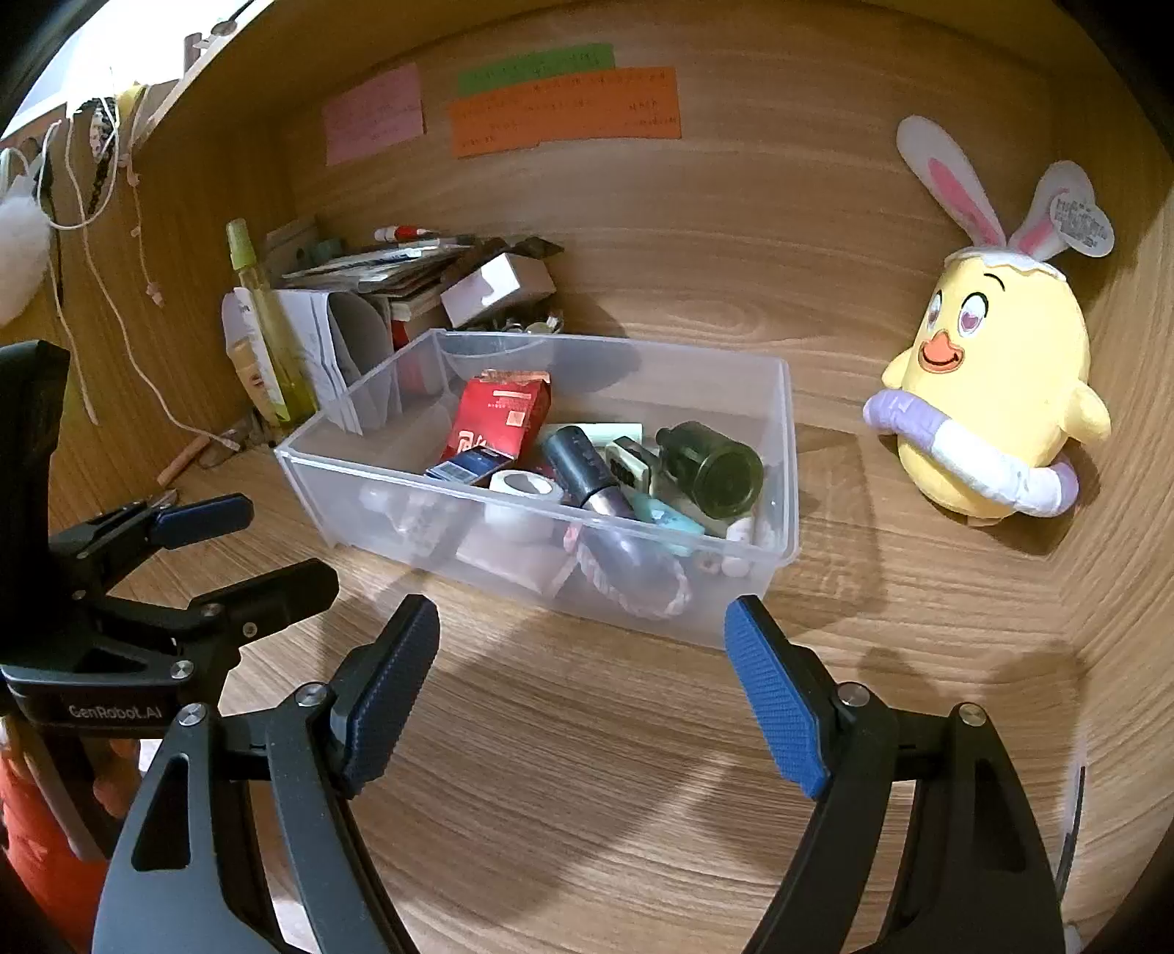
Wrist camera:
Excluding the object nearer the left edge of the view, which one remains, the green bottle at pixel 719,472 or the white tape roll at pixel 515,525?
the green bottle
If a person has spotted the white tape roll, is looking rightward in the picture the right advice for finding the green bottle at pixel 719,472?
yes
